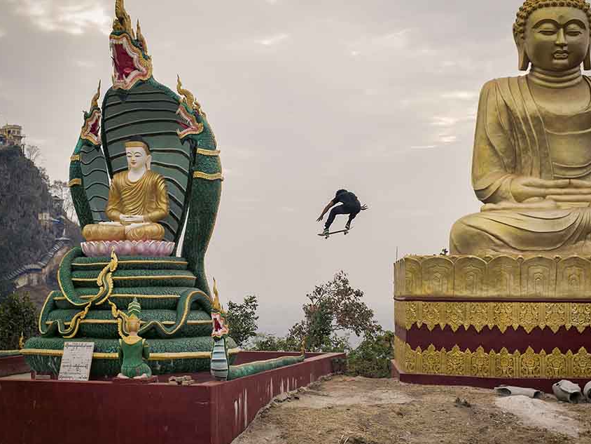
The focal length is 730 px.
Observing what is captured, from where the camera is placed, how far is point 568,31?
1211 cm

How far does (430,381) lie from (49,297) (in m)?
5.48

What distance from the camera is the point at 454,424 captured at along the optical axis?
824 centimetres

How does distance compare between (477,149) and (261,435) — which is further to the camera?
(477,149)

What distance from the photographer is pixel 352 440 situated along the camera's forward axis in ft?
24.8

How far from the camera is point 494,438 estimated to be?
7813 millimetres

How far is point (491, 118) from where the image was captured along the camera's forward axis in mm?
12418

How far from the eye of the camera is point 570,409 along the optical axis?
902 centimetres

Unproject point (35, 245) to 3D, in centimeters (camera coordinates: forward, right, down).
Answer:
(4029, -1420, 130)

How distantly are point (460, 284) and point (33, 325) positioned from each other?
968 cm

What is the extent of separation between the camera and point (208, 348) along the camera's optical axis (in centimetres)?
903

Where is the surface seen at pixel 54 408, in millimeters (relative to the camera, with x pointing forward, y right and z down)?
(7329, -2398, 1853)

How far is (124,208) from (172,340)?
2.37 metres

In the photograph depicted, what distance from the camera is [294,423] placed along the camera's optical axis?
8244mm

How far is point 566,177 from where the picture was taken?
12.0 meters

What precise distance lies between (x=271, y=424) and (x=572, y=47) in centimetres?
809

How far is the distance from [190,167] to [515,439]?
221 inches

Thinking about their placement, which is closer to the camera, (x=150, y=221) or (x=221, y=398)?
(x=221, y=398)

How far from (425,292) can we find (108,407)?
17.7 ft

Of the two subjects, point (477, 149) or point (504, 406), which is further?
point (477, 149)

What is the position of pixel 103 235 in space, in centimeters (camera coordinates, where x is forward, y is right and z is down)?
(984, -256, 18)

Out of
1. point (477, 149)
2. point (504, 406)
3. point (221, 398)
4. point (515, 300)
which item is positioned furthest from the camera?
point (477, 149)

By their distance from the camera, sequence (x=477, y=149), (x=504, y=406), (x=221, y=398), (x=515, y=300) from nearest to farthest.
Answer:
(x=221, y=398) → (x=504, y=406) → (x=515, y=300) → (x=477, y=149)
